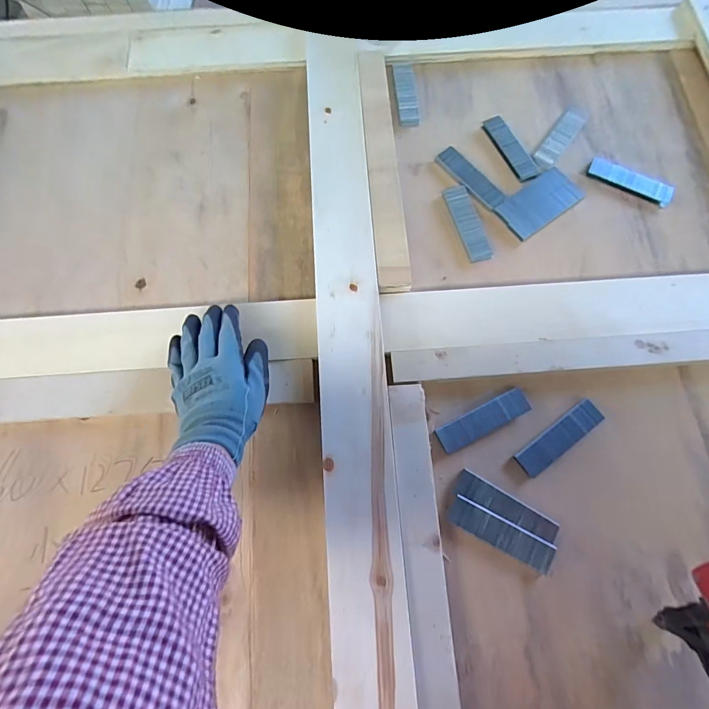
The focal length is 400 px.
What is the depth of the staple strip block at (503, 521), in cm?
40.3
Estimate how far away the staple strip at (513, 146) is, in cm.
53.5
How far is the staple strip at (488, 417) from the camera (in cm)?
43.1
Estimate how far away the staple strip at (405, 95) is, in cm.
56.3
